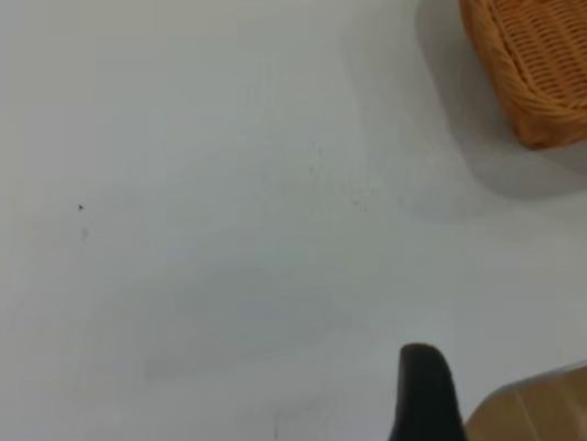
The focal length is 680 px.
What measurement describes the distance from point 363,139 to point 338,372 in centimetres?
18.1

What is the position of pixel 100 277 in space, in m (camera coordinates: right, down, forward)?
(-0.130, 0.039, 0.463)

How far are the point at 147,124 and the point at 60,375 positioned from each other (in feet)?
0.644

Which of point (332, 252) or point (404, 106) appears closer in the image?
point (332, 252)

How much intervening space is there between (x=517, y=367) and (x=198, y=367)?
0.202 metres

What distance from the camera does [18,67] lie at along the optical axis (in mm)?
554

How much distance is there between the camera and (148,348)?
43.7 centimetres

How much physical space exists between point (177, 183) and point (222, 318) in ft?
0.365

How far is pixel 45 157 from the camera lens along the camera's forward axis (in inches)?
20.14

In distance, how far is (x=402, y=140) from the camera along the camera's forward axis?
0.510 m

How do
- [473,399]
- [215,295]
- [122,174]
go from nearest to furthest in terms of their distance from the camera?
[473,399] < [215,295] < [122,174]

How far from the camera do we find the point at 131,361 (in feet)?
1.423

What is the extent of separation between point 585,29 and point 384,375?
30.9 cm

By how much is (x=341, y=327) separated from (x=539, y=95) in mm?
188

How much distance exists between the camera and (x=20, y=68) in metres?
0.553

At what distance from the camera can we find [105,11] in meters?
0.579

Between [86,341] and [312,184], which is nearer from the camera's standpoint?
[86,341]

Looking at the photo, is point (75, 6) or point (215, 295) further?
point (75, 6)

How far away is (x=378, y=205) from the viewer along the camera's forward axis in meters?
0.483

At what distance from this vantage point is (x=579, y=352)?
1.404ft

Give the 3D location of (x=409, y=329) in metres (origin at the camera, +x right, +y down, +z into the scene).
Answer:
(0.075, 0.071, 0.438)

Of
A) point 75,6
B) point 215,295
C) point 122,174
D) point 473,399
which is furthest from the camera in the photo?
point 75,6

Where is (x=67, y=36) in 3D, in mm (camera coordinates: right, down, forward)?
(-184, -150, 568)
